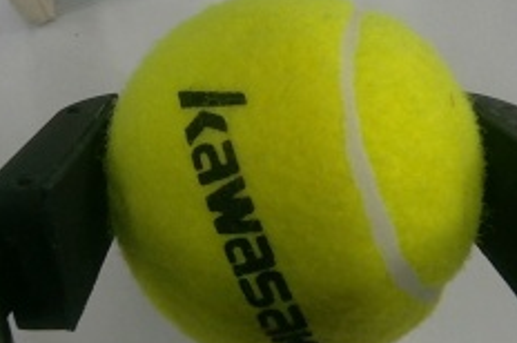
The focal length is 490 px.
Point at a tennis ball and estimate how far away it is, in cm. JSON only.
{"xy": [295, 165], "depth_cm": 6.8}
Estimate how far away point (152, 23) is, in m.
0.185
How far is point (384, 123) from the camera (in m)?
0.069
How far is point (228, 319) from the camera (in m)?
0.075
